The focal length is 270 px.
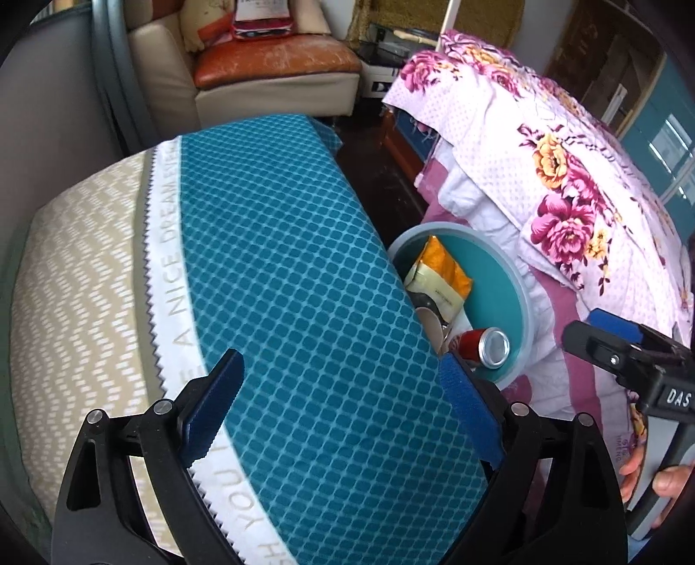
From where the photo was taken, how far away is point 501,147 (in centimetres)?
36.6

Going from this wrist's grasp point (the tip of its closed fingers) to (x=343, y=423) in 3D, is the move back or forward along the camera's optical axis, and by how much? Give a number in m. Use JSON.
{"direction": "forward", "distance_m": 0.049}

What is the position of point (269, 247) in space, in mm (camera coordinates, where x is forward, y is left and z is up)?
(238, 65, 33)

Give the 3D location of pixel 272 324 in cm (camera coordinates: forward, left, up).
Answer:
(20.7, 5.4, -3.2)

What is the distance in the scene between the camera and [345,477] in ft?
0.527

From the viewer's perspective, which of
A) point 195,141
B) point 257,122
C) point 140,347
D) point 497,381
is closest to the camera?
point 140,347

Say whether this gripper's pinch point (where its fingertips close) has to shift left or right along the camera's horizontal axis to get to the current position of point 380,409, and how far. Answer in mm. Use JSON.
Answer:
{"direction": "right", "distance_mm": 31}

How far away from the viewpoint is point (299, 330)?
208 mm

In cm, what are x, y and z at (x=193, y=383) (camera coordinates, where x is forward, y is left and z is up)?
(8.1, 5.2, -3.6)

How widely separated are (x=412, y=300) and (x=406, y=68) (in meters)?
0.622

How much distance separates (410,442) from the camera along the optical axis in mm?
177

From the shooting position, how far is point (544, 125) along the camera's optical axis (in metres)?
0.323

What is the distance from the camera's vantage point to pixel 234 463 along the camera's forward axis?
154 mm

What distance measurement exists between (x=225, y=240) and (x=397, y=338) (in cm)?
17.9

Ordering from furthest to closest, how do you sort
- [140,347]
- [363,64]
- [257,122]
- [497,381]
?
[363,64] → [257,122] → [497,381] → [140,347]

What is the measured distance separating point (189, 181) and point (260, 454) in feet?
0.953

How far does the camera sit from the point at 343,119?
111.3 centimetres

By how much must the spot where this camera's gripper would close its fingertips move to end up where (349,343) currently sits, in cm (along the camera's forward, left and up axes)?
(7.8, -0.8, -1.3)

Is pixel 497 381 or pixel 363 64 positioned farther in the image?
pixel 363 64

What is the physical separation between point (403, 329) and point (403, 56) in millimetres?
1579

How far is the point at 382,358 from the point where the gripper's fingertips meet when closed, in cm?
8.6

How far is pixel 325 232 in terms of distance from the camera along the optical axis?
0.252m

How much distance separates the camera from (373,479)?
0.530 feet

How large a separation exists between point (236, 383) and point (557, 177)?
0.469 metres

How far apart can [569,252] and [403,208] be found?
0.720 meters

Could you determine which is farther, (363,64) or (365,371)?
(363,64)
